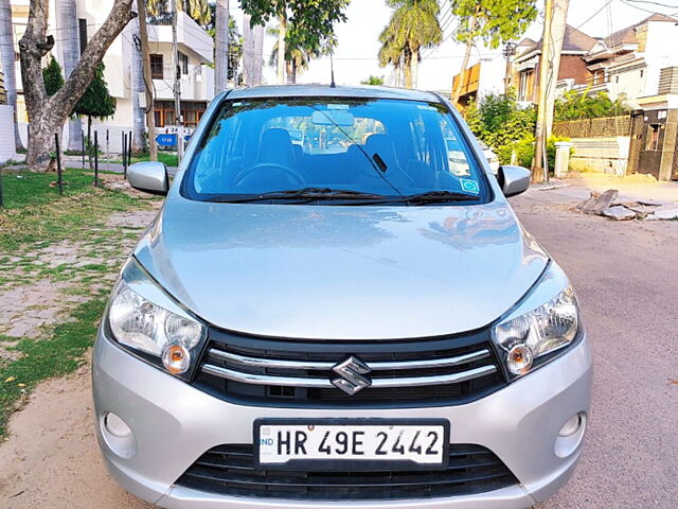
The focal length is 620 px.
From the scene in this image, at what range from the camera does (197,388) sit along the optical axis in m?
1.79

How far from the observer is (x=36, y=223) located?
862 cm

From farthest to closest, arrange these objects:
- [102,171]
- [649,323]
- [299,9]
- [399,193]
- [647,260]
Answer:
[102,171], [299,9], [647,260], [649,323], [399,193]

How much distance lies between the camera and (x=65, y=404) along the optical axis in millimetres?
3176

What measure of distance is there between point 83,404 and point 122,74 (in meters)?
34.5

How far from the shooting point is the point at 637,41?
105 ft

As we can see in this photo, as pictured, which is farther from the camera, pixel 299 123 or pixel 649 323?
pixel 649 323

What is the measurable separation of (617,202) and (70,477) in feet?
39.3

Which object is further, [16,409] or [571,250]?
[571,250]

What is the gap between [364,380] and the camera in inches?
69.1

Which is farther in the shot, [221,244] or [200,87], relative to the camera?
[200,87]

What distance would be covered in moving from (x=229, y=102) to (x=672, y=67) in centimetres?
2180

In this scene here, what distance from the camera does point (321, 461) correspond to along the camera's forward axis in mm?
1774

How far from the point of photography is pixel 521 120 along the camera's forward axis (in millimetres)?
26094

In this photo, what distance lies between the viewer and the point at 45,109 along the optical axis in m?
14.0

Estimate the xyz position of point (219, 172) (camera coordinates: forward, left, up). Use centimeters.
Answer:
(307, 59, 41)

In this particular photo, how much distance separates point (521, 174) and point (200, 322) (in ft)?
7.27

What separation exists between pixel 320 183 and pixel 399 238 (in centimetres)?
77

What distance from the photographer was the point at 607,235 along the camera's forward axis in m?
9.46

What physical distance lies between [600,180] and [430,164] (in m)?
18.2

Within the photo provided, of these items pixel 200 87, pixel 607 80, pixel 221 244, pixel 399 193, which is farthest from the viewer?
pixel 200 87

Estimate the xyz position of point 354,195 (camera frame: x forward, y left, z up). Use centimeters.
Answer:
(285, -7, 27)

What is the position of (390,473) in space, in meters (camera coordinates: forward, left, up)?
(1.82, -0.15, -0.65)
